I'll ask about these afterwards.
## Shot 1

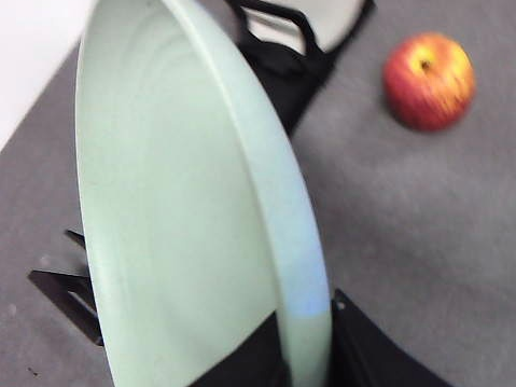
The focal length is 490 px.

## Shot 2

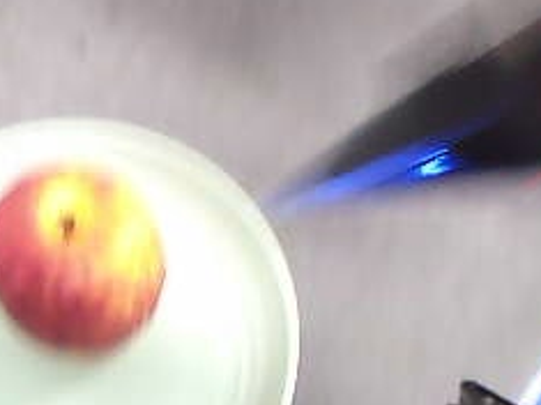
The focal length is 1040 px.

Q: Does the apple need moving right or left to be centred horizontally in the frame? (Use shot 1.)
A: left
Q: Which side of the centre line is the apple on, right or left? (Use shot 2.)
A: left
